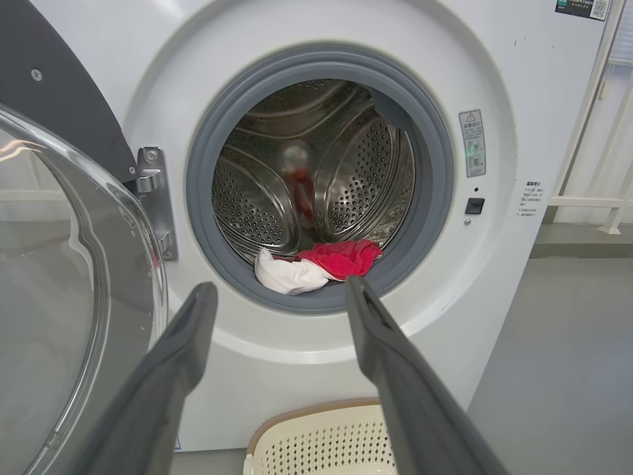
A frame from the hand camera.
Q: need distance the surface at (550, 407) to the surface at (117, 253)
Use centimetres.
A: around 87.1 centimetres
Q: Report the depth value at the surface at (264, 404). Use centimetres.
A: around 49.1 centimetres
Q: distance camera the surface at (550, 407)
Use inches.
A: around 28.0 inches
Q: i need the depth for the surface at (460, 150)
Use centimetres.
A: around 38.9 centimetres
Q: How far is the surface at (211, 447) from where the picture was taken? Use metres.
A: around 0.519 metres
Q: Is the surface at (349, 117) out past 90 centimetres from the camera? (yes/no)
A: no
